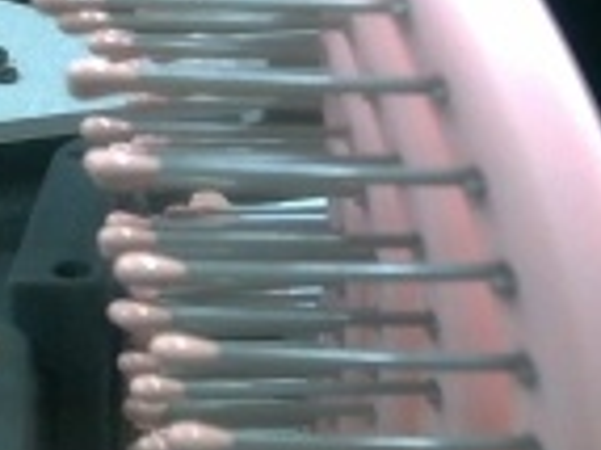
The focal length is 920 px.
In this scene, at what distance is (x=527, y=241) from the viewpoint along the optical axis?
61 millimetres

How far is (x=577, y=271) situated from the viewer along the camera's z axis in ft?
0.20

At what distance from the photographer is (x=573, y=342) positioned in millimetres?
60

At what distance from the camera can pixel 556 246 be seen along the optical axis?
0.197ft

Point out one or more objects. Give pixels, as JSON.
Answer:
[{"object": "bristles", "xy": [245, 275]}]

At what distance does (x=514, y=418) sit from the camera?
2.53 inches

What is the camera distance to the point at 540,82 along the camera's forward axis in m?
0.06

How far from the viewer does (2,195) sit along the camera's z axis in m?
0.16
